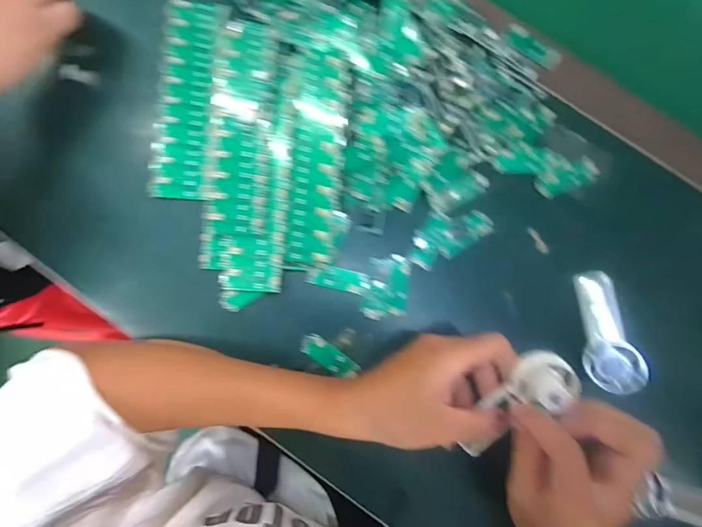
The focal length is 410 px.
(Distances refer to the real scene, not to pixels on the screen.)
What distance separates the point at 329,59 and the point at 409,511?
0.397 m

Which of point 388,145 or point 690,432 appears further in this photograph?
point 690,432

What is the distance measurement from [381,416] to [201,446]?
0.859ft

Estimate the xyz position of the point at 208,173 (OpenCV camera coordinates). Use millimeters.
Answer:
(-128, -80, 364)

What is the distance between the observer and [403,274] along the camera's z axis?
362mm

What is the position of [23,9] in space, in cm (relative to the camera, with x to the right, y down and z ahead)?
(-24.9, -19.3, 30.0)

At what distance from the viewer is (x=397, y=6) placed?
1.211ft

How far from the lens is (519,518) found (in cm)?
28.4

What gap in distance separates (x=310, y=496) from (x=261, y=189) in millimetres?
302

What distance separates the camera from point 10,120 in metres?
0.375

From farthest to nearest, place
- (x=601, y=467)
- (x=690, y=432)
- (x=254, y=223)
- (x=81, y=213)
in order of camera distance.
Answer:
(x=690, y=432) → (x=81, y=213) → (x=254, y=223) → (x=601, y=467)

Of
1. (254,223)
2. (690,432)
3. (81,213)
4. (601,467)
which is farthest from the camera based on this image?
(690,432)

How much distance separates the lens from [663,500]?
1.090 ft

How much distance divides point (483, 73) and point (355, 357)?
276mm

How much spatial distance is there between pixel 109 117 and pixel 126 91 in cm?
3.1

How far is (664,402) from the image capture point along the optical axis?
0.481 metres

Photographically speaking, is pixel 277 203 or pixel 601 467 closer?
pixel 601 467

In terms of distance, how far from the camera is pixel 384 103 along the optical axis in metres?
0.364

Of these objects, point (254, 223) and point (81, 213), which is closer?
point (254, 223)

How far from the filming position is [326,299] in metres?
0.365

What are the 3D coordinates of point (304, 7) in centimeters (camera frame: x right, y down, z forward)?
(-4.4, -23.4, 37.8)

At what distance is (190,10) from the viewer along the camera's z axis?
0.374 meters

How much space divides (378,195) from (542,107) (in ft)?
0.555
